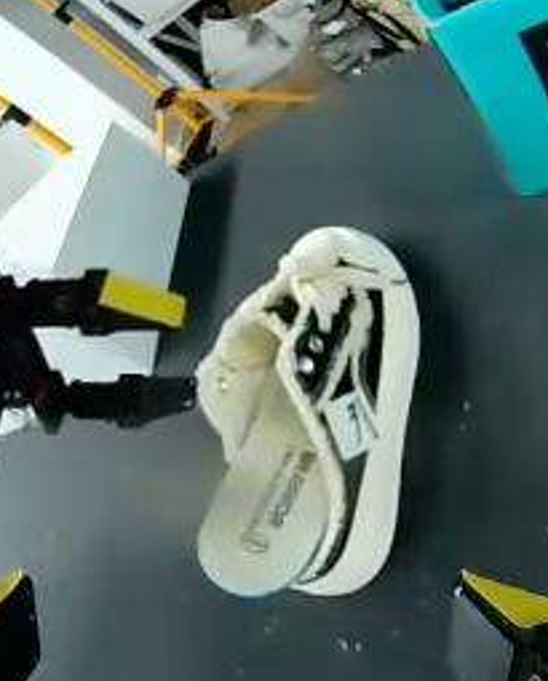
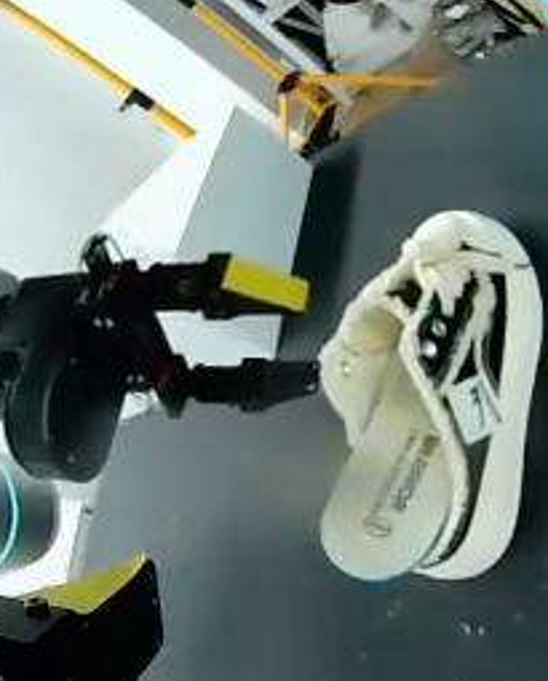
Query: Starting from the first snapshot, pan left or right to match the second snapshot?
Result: left
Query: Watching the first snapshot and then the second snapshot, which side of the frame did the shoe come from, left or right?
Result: left
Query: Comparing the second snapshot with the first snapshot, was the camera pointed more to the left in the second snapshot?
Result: yes
